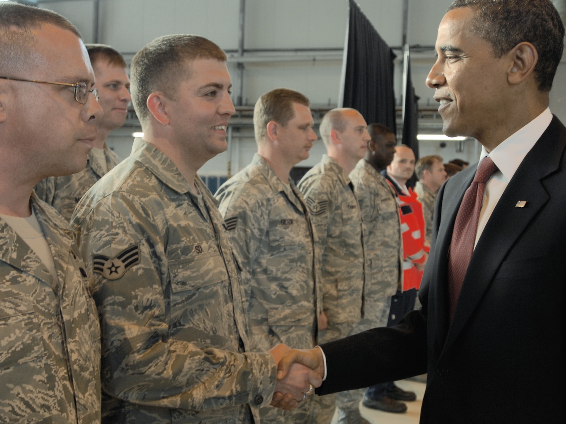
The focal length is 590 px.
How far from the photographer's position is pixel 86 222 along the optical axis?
1.45m

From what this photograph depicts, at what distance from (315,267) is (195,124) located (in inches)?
54.5

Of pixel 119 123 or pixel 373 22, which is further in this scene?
pixel 373 22

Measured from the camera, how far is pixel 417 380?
5083mm

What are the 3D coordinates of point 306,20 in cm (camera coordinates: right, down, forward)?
(47, -386, 1190)

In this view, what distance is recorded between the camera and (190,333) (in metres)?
1.51

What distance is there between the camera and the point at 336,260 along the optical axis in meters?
3.63

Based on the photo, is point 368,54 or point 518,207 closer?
point 518,207

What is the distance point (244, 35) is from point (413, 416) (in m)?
9.58

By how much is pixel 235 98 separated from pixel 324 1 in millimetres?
2610

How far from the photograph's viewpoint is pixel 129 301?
4.43 ft

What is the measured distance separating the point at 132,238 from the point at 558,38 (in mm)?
1078

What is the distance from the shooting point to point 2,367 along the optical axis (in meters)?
0.97

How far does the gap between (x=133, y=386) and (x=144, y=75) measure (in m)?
0.95

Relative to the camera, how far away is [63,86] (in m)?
1.15

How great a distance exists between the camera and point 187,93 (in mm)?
1757

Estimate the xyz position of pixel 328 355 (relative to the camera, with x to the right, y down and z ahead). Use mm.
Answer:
(133, 420, 1718)

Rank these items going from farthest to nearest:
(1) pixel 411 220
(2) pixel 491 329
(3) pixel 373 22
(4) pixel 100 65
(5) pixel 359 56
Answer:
(3) pixel 373 22 → (5) pixel 359 56 → (1) pixel 411 220 → (4) pixel 100 65 → (2) pixel 491 329

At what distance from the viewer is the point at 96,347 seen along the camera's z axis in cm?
123

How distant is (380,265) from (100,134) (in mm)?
2296

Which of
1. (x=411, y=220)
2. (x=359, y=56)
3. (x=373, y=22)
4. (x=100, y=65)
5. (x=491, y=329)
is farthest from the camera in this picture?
(x=373, y=22)

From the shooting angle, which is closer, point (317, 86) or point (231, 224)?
point (231, 224)

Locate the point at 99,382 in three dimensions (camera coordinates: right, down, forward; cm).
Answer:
(-39, 36, 123)
